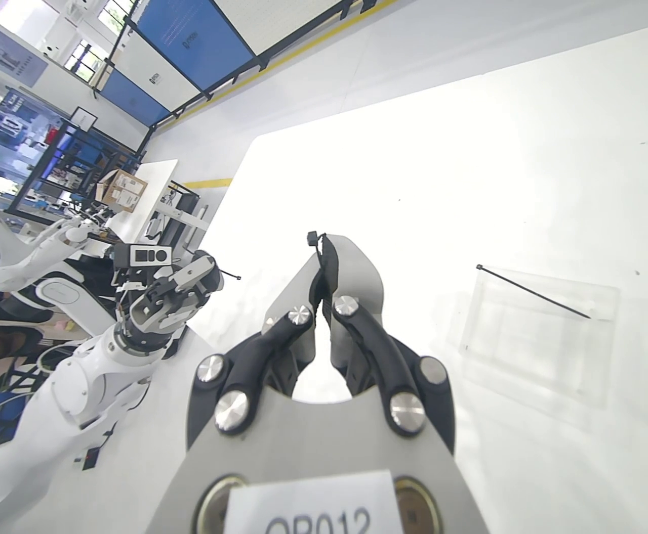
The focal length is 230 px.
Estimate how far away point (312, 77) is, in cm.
197.4
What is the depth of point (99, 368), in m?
0.315
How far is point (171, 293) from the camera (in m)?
0.298
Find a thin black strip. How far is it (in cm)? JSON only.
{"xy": [480, 267], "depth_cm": 26.3}
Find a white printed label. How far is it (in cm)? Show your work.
Location: (358, 503)
Edge pixels: (228, 502), (396, 502)
Size in pixels = 396 - 228 = 168 px
Actual size ≈ 3.3 cm
Distance = focal length · actual size / size in pixels = 230 · 3.3 / 168 = 4.5 cm
